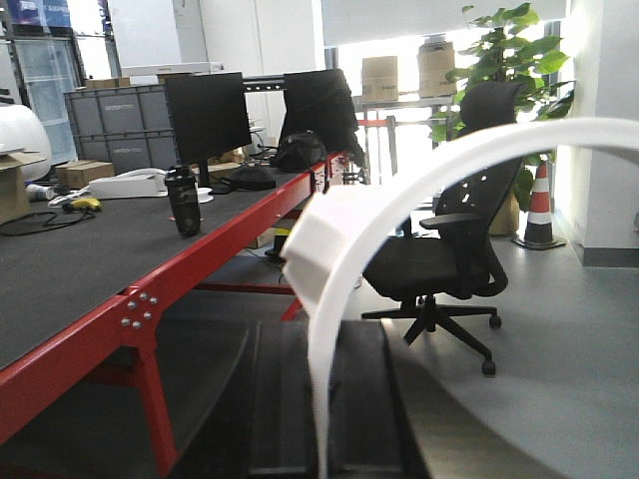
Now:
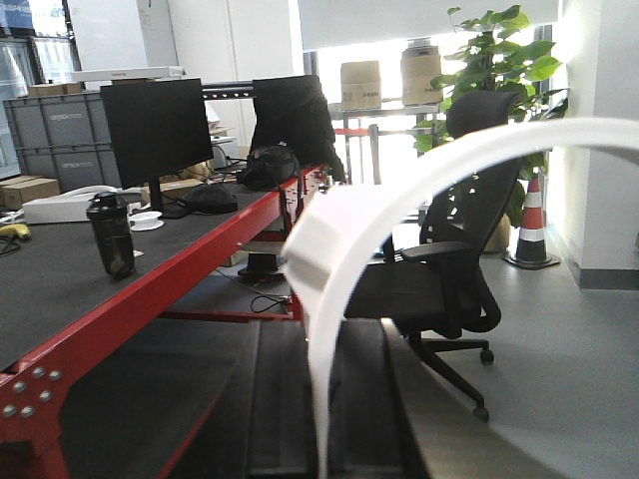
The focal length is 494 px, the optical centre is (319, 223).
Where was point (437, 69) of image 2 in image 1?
[452, 63]
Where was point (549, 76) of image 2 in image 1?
[557, 69]
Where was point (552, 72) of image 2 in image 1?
[560, 65]
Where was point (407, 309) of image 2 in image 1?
[423, 275]
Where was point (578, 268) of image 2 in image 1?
[582, 248]
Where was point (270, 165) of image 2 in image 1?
[301, 149]
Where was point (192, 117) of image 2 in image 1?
[233, 107]
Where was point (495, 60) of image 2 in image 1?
[506, 54]
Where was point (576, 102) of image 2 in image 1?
[581, 93]
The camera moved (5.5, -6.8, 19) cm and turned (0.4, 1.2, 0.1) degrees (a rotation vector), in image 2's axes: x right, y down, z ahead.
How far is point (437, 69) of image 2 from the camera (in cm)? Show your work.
Match in image 1: (452, 63)
Lens distortion: small
With the camera's turn undone = (452, 63) rotated by (-0.4, -1.2, -0.1) degrees = (440, 67)
Parallax in x = 440 - 437 = 3 px, too small to triangulate
Depth ≈ 293.1 cm
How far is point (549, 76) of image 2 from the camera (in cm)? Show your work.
Match in image 1: (557, 69)
Lens distortion: small
With the camera's turn undone = (557, 69) rotated by (-0.4, -1.2, -0.1) degrees = (544, 74)
Parallax in x = 544 - 549 = -5 px, too small to triangulate
Depth ≈ 276.4 cm
